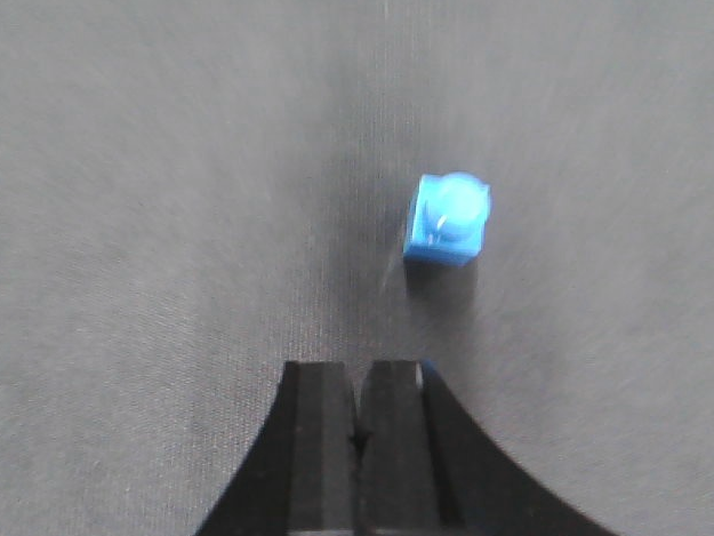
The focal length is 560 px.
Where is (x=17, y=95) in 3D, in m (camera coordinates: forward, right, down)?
(0.312, -0.188, -0.096)

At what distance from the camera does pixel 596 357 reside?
0.29 metres

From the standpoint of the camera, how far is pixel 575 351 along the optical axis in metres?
0.29

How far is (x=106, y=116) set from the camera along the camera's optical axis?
0.31 meters

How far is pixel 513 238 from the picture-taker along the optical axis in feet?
0.99

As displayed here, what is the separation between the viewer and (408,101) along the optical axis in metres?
0.32

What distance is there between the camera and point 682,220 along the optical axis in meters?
0.31

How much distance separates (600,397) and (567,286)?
0.06m

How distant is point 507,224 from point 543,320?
0.05 metres

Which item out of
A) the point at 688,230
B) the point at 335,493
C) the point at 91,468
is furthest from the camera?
the point at 688,230

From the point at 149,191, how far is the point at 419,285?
15.4cm

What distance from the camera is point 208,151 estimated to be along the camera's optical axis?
1.014 ft

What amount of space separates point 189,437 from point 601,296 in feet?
0.73

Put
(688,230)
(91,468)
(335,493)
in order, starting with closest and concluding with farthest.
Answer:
(335,493) → (91,468) → (688,230)

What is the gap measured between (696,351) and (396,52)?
226 millimetres

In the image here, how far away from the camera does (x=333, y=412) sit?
0.317 feet

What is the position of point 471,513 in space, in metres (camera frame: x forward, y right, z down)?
(0.069, 0.014, 0.029)

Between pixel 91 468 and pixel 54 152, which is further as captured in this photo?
pixel 54 152

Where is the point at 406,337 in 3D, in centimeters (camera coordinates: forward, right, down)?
(29.3, 2.5, 3.6)

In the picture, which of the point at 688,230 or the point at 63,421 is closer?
the point at 63,421

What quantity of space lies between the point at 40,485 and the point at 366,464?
0.848 ft

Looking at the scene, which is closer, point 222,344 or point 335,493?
point 335,493

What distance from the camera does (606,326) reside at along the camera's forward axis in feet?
0.96
